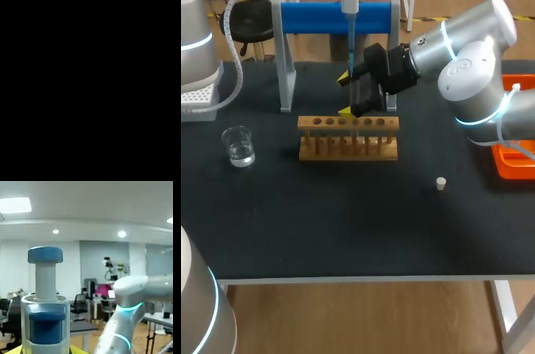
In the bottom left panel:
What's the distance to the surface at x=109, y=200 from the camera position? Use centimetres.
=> Close to 314 centimetres.
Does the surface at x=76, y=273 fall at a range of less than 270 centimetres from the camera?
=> No
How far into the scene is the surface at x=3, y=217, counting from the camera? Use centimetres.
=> Maybe 343 centimetres.
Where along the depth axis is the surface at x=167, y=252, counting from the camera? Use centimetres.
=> The depth is 636 centimetres.
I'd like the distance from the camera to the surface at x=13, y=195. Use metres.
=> 2.57 metres or so.
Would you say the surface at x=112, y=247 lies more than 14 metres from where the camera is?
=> No
